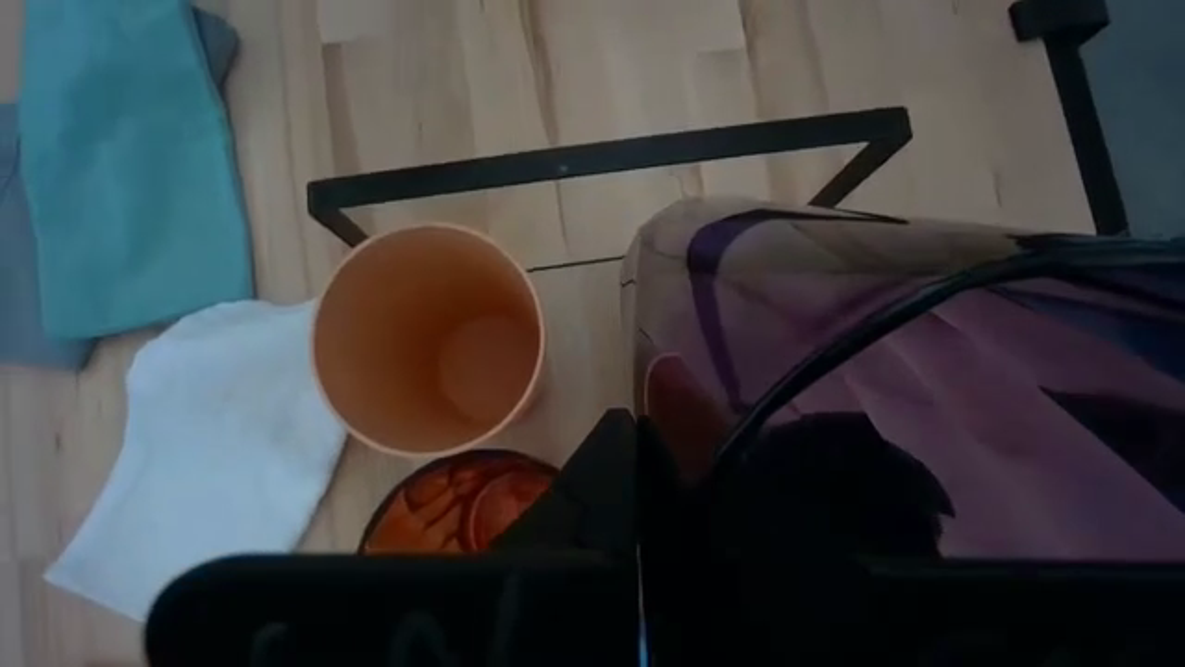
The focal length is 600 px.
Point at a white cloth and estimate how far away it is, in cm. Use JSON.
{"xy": [232, 438], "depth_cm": 34.0}
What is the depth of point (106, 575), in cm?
34.7
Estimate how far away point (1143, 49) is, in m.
0.40
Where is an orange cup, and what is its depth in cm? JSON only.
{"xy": [430, 341], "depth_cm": 29.8}
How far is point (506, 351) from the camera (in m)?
0.32
